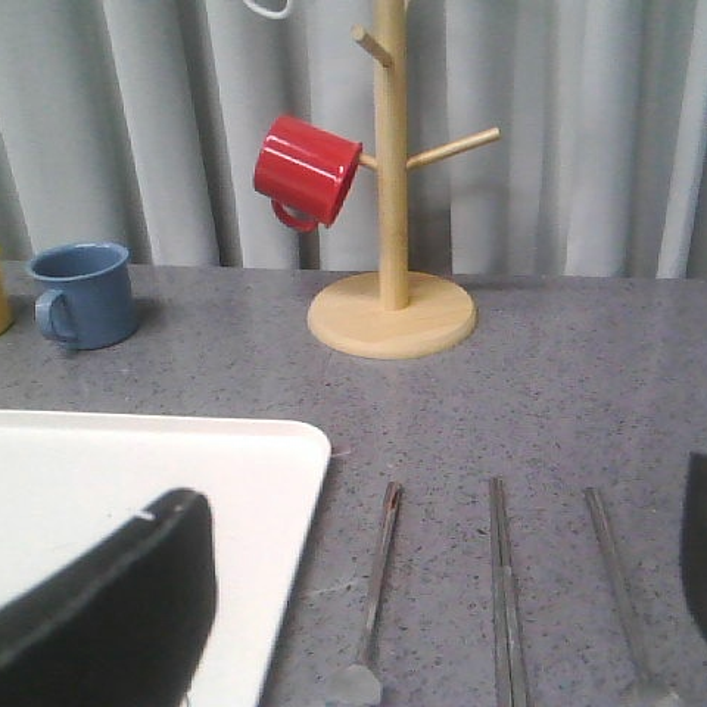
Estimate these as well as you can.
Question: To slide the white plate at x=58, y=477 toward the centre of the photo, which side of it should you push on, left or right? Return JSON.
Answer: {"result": "left"}

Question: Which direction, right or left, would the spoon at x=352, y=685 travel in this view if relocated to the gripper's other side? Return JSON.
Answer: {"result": "right"}

